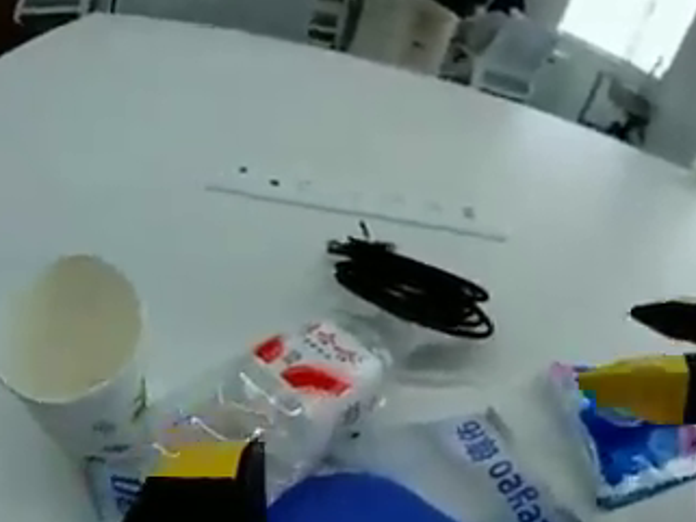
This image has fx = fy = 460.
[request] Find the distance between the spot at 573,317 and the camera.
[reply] It's roughly 14.3 inches from the lens.
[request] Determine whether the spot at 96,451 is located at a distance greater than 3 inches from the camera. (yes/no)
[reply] Yes.
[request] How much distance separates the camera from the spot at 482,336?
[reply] Maybe 10.8 inches.
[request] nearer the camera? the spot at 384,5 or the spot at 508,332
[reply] The spot at 508,332 is closest.
